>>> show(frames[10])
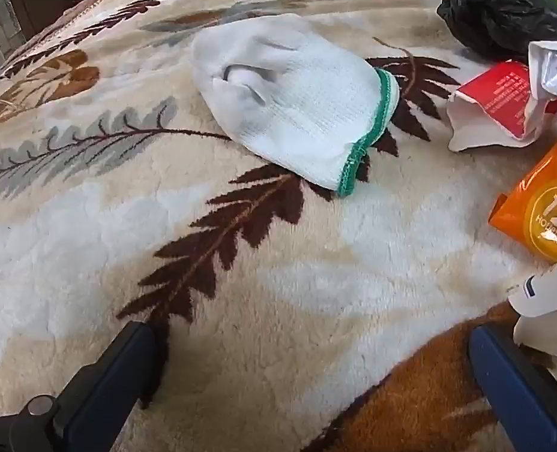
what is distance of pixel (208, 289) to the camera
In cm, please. 12.1
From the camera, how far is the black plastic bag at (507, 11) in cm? 15.7
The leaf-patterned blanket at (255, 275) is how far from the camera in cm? 12.3
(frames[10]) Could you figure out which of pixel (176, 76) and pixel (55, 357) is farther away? pixel (176, 76)
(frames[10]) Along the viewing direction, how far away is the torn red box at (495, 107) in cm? 14.3
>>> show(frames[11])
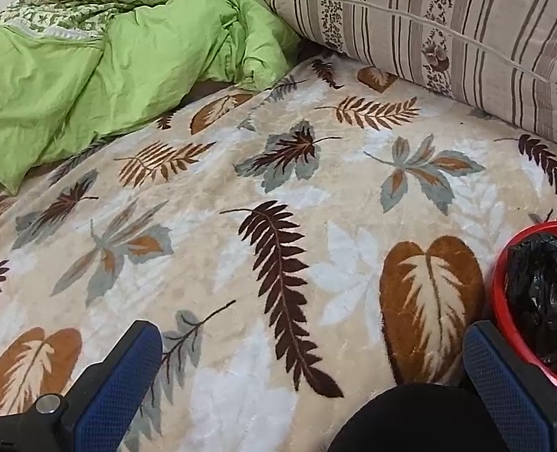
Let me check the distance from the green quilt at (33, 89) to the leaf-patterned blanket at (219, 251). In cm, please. 54.7
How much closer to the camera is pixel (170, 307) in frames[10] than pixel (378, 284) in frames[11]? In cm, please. 18.1
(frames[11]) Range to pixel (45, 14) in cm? 60.4
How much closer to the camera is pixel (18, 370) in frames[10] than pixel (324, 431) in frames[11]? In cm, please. 12.0
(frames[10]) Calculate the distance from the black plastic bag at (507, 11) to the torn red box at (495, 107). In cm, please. 7.9
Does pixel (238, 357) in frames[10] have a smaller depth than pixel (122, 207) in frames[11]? Yes.
